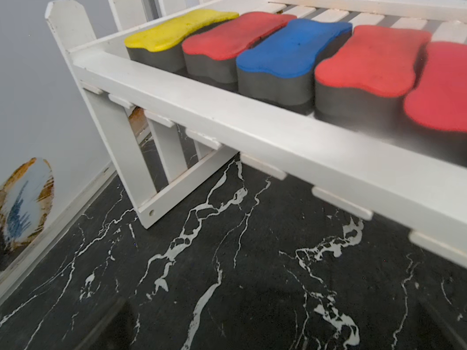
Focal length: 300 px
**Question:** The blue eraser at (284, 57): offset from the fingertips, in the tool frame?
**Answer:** 0.5 centimetres to the right / 6.3 centimetres up / 6.9 centimetres forward

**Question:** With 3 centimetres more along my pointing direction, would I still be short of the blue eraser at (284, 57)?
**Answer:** yes

